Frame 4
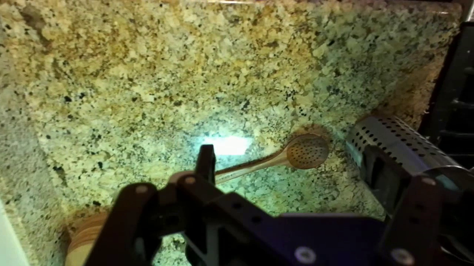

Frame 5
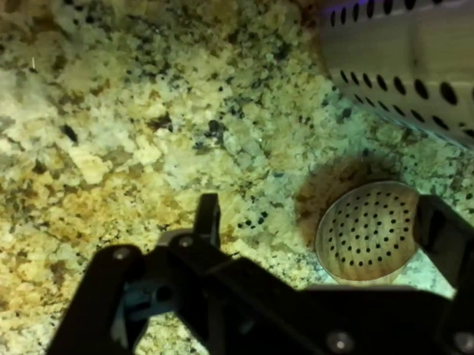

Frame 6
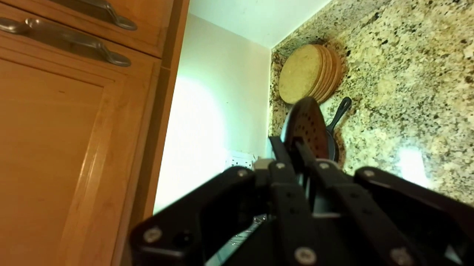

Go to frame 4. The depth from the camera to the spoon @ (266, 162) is 55cm.
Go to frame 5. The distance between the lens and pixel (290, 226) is 26cm.
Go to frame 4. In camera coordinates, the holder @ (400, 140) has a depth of 42cm.
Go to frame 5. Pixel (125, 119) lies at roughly 22cm from the camera.
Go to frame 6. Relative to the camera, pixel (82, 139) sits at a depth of 29cm.
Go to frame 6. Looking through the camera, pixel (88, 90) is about 30cm away.
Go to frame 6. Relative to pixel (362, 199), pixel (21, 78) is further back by 18cm.
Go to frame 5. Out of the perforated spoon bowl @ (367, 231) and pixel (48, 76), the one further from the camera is the perforated spoon bowl @ (367, 231).
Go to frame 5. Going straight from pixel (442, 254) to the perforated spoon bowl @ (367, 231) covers 12cm.
